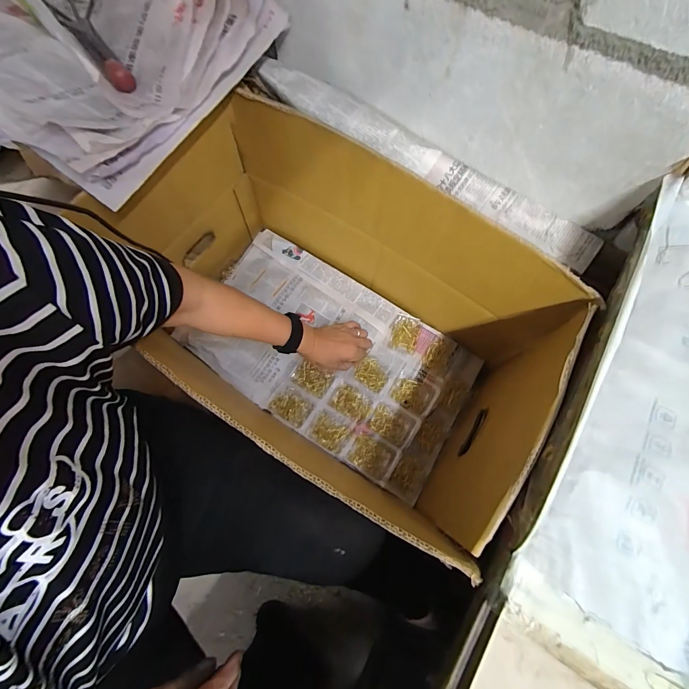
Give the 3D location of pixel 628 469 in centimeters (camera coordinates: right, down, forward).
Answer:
(25.5, 11.2, 29.5)

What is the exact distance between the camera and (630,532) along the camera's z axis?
0.921 ft

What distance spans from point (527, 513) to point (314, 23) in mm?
686

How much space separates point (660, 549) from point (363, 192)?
522 millimetres

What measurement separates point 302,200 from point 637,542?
2.067ft

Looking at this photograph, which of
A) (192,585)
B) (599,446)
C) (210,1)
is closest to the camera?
(599,446)

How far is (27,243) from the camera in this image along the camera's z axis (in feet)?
0.691

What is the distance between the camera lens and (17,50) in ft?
1.499

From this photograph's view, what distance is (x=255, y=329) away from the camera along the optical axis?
45.8 cm

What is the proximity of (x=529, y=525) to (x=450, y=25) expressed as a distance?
55.0 centimetres

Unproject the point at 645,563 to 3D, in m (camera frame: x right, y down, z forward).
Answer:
(0.251, 0.183, 0.274)

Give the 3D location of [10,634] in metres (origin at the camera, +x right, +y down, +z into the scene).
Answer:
(-0.207, 0.180, 0.204)

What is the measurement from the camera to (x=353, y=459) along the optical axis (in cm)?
58.7

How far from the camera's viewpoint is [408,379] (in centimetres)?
64.2

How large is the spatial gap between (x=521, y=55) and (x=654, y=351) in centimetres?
36.0

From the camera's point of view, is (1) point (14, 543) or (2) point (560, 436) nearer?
(1) point (14, 543)

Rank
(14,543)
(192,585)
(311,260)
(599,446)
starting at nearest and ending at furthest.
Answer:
(14,543)
(599,446)
(311,260)
(192,585)

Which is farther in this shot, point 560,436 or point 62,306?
point 560,436

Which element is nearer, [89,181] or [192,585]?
[89,181]

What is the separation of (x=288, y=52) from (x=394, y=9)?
0.224 metres

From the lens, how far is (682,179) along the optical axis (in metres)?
0.386

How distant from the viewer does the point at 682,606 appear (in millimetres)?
265

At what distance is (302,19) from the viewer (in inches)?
19.27
